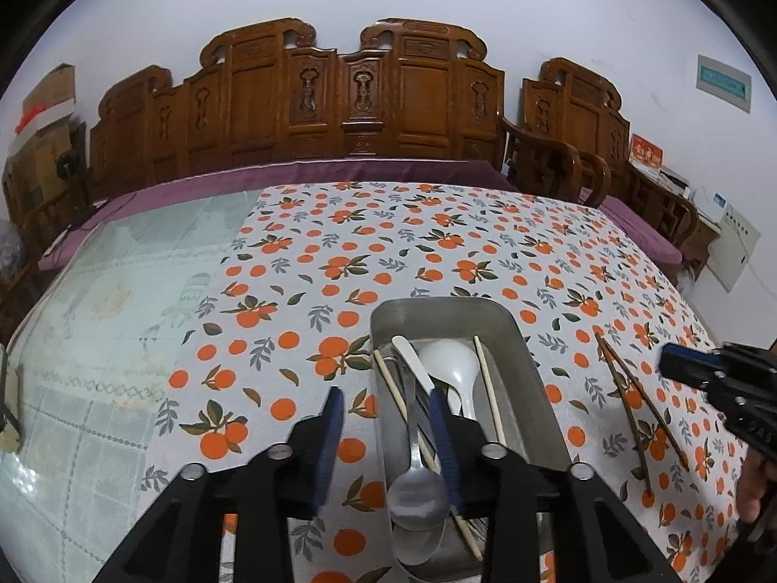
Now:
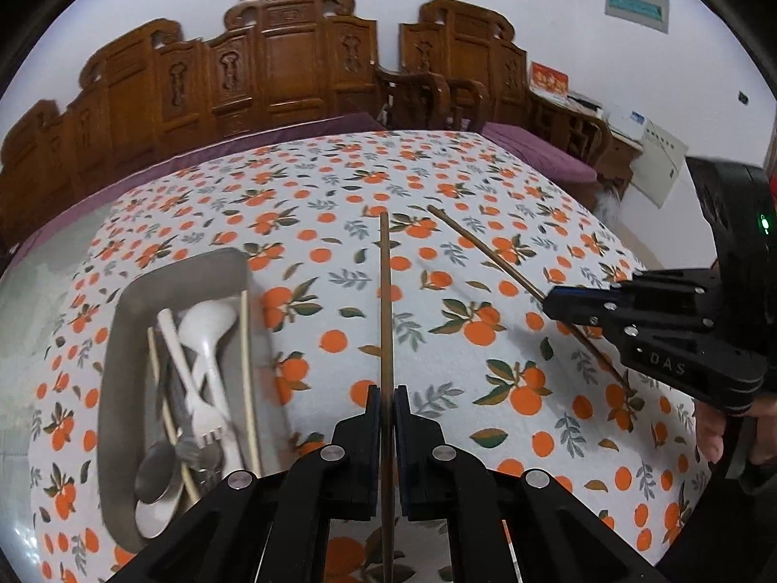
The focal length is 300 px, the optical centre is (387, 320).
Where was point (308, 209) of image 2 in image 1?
[501, 267]
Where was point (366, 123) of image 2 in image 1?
[491, 175]
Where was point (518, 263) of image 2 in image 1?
[650, 347]
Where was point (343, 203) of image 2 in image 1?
[528, 269]
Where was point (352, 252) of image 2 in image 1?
[550, 319]
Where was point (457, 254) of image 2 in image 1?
[615, 334]
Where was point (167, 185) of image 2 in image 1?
[327, 194]
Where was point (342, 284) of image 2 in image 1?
[548, 346]
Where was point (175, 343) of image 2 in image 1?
[424, 373]
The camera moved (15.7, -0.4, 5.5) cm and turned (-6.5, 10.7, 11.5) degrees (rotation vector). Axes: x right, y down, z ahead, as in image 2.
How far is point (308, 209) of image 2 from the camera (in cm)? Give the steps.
Match in image 1: (501, 267)
Lens distortion: too large to triangulate
Estimated depth ≈ 33.7 cm
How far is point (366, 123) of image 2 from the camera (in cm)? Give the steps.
Match in image 1: (491, 175)
Lens distortion: too large to triangulate
Estimated depth ≈ 92.0 cm
